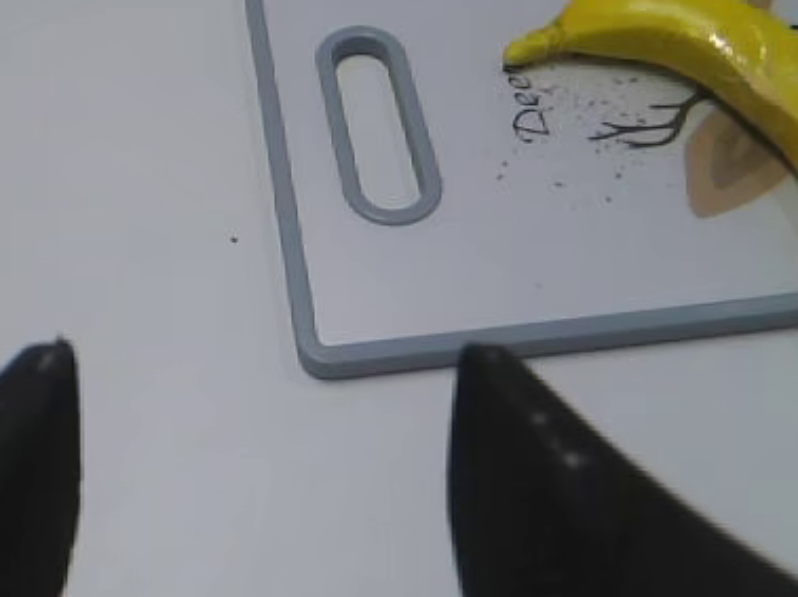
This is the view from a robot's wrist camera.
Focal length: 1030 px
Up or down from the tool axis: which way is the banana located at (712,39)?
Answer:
Down.
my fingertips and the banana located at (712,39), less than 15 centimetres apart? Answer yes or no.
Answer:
No.
